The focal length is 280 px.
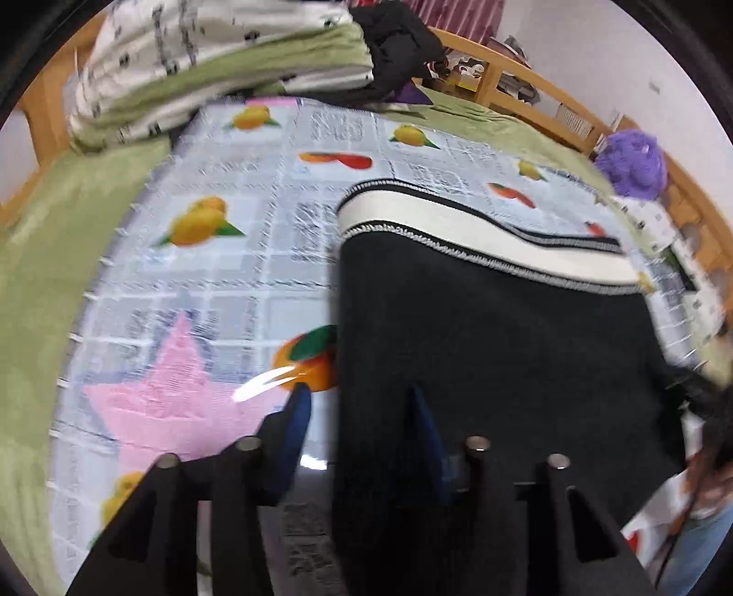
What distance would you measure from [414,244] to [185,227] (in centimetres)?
20.0

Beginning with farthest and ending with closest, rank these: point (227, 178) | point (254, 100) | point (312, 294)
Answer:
point (254, 100), point (227, 178), point (312, 294)

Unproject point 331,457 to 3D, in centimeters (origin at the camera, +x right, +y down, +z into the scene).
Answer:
(-1.6, 7.4, 13.8)

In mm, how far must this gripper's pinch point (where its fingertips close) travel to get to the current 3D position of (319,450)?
43

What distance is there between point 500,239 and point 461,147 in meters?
0.338

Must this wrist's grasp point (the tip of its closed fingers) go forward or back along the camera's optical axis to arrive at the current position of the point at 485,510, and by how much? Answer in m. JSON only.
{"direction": "back", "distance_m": 0.082}

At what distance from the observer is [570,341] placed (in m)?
0.147

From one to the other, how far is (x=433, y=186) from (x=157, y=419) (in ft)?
1.121

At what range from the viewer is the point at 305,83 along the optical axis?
1.118ft

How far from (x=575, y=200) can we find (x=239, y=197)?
0.593 meters

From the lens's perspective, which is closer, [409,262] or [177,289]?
[409,262]

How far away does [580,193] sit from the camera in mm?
436

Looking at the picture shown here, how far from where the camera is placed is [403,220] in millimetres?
152

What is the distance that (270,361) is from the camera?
0.533ft

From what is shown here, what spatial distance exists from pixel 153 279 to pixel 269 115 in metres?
0.313

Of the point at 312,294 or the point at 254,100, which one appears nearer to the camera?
the point at 312,294

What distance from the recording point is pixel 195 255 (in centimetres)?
19.4

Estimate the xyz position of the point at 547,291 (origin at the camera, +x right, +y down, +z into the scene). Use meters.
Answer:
(0.124, -0.018, 0.159)

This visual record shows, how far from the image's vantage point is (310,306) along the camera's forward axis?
0.616 feet

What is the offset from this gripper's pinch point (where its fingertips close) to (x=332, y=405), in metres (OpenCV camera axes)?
(-0.016, 0.014, 0.024)

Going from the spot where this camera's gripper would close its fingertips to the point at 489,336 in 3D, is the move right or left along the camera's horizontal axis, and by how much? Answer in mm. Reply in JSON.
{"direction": "right", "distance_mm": 66}

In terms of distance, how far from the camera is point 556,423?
124 millimetres

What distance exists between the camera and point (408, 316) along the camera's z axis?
133 mm

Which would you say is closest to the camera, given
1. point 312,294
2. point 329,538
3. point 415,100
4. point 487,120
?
point 329,538

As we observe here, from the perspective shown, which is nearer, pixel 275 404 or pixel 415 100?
pixel 275 404

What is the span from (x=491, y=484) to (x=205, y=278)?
0.683 ft

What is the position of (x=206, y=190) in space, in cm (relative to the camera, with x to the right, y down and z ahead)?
(-15.9, -13.2, 23.5)
